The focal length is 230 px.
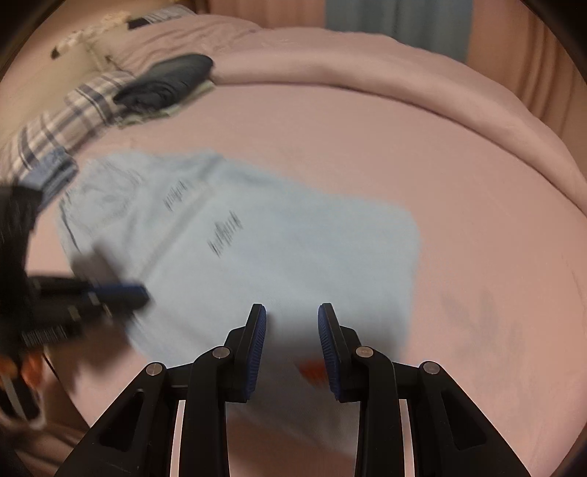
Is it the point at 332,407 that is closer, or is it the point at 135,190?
the point at 332,407

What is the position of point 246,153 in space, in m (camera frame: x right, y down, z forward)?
(-0.055, -0.118, 0.256)

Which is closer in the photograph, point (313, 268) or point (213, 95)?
point (313, 268)

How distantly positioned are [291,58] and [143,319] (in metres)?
0.551

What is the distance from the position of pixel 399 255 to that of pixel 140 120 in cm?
60.2

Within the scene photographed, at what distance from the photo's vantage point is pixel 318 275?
0.156 meters

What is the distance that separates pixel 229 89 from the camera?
439mm

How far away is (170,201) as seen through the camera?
0.202 metres

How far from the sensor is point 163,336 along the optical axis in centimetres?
13.5

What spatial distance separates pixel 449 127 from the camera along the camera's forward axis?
0.990 feet

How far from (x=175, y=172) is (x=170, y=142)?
5.35 inches

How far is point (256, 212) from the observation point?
18.6 cm

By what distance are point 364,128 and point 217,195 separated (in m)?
0.236

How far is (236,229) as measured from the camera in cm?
17.9

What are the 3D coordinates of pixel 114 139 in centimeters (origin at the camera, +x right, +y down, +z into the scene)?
(-42.3, -26.2, 36.8)

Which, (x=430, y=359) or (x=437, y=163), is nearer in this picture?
(x=430, y=359)

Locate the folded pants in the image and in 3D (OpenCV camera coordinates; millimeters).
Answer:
(278,257), at (-10, 6, 164)

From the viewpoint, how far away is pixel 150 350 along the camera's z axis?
12.9cm
